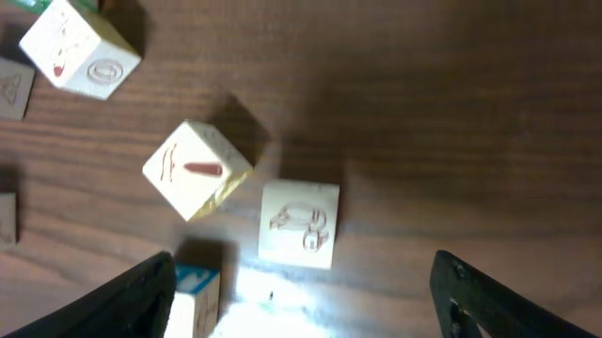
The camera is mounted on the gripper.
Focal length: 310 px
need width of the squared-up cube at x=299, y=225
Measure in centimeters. 3.0 centimeters
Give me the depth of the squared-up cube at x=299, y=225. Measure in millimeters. Depth: 121 millimeters.
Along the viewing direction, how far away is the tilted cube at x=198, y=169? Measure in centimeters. Roughly 12.7 centimeters.
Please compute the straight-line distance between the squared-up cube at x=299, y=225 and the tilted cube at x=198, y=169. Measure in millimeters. The distance is about 48 millimeters.
